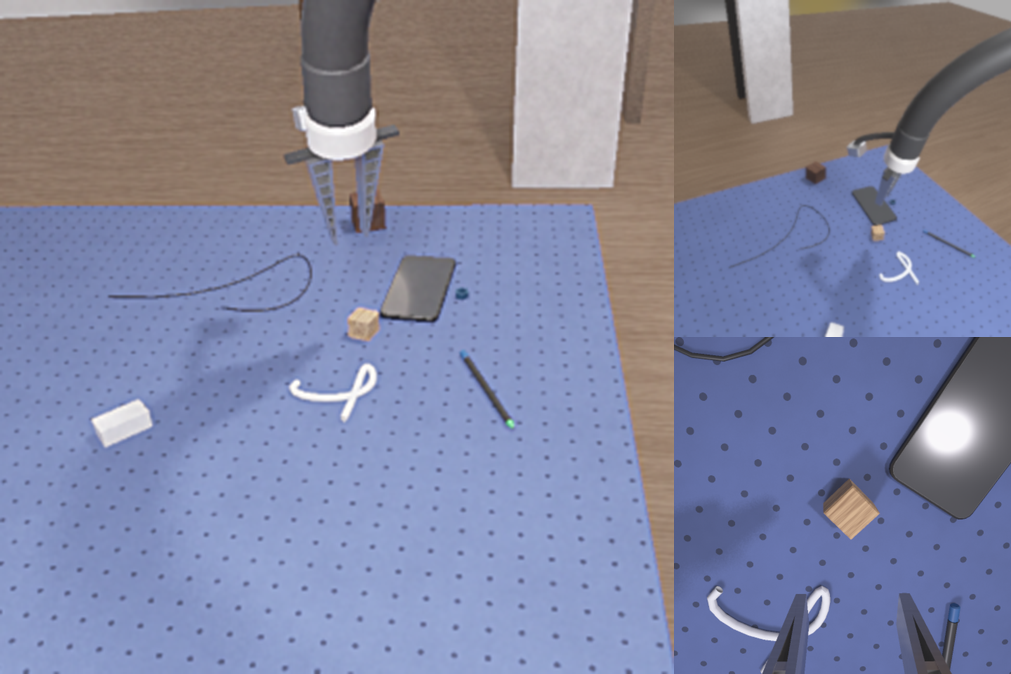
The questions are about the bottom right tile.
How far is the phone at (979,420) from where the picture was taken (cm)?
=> approx. 22.4 cm
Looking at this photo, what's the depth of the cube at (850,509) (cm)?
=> approx. 21.5 cm
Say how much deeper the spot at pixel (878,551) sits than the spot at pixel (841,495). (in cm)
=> approx. 4.0 cm
